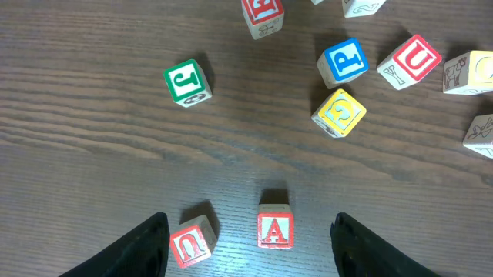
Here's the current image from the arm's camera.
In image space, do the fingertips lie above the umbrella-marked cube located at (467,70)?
no

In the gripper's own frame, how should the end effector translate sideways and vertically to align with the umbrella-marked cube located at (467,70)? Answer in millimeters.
181 mm right, 33 mm up

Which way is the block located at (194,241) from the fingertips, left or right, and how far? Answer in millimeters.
45 mm left

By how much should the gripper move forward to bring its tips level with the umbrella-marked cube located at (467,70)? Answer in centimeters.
13.7 cm

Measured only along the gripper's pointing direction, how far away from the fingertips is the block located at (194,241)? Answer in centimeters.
8.1 cm

